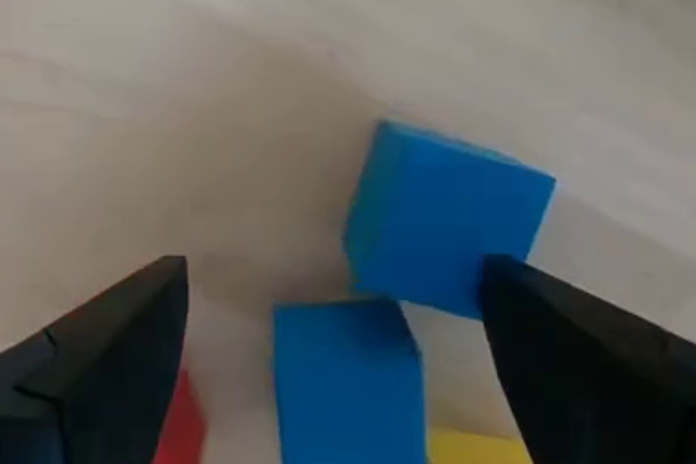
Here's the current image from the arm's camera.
If I nudge the red block located at (188, 424) away from the blue block located at (347, 367), which way does it travel in the photo, left or right? Format: JSON
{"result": "left"}
Turn this photo 90° to the right: does the blue block located at (347, 367) end up below or above the red block located at (188, 424)? Format: JSON
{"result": "below"}
